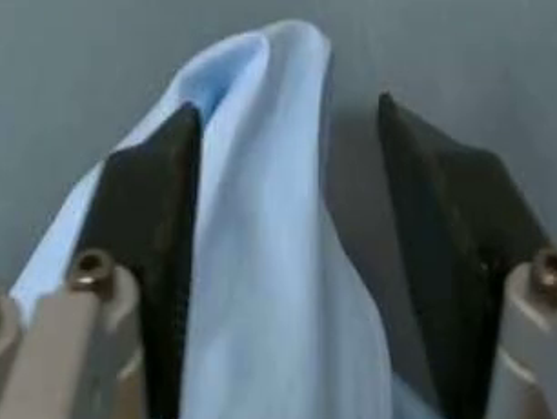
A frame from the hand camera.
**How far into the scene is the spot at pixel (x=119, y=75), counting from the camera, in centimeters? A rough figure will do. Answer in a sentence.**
The distance from the camera to the spot at pixel (x=119, y=75) is 41 centimeters.

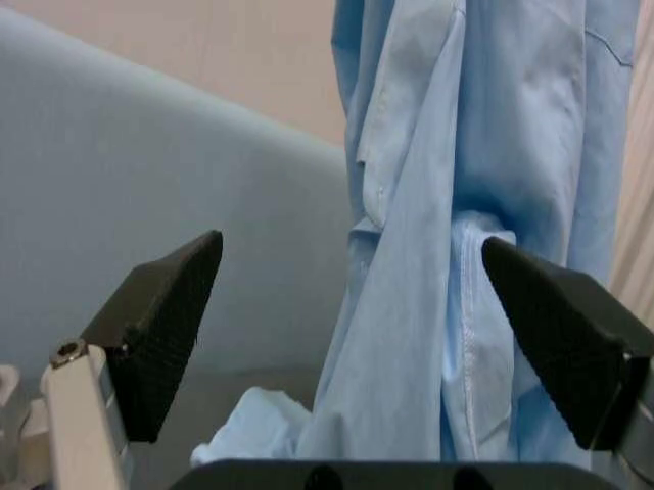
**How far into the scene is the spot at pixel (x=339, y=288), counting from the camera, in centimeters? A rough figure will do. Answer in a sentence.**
The distance from the camera to the spot at pixel (x=339, y=288) is 74 centimeters.

